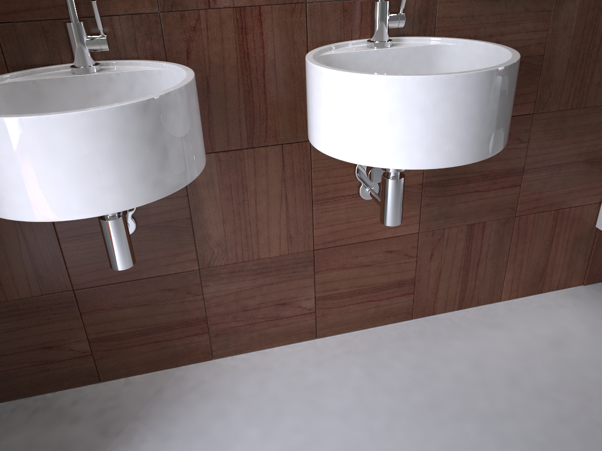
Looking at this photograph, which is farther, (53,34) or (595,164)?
(595,164)

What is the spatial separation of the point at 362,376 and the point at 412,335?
0.78 ft

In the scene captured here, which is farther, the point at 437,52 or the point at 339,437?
the point at 339,437

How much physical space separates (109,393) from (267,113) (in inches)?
34.5

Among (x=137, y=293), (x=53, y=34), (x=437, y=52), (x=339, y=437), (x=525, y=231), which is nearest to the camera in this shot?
(x=53, y=34)

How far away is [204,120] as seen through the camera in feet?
3.96

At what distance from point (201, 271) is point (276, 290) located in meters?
0.22

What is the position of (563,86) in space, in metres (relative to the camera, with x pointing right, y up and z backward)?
(0.71, 0.38, -1.41)

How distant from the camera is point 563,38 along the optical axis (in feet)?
4.41

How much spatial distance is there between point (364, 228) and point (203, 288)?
47 centimetres

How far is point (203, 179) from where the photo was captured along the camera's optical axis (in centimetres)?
127

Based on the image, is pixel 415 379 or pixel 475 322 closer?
pixel 415 379

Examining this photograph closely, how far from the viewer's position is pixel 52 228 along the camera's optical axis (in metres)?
1.23

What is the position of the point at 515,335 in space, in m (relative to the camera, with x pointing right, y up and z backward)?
(0.65, -0.33, -1.58)

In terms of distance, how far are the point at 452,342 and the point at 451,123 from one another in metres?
0.87

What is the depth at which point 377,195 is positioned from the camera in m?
1.34

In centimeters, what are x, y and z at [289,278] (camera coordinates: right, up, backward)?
(-3, -15, -147)

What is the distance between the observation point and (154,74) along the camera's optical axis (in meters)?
1.05

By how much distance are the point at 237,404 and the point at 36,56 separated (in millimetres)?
954

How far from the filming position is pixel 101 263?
130 centimetres

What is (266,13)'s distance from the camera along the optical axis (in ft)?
3.72

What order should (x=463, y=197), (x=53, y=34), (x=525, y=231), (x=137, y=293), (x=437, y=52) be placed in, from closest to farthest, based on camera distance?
(x=53, y=34) < (x=437, y=52) < (x=137, y=293) < (x=463, y=197) < (x=525, y=231)

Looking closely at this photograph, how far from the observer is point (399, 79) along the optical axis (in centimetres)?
87
